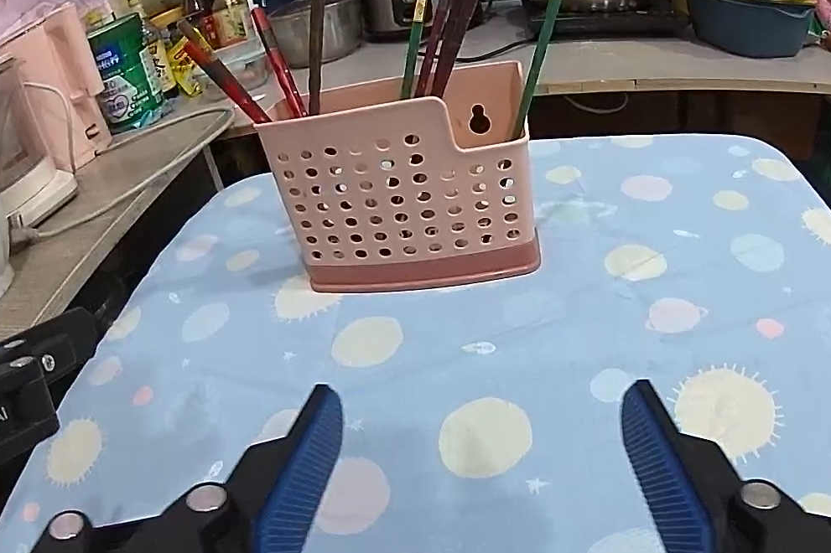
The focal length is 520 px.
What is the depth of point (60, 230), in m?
0.431
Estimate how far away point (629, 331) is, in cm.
32.6
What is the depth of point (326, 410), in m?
0.103
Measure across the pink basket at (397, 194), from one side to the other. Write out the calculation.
Real size ≈ 15.8 cm
Edge pixels: (386, 79), (417, 288)
Size in pixels = √((417 − 386)² + (288 − 79)²) = 211 px
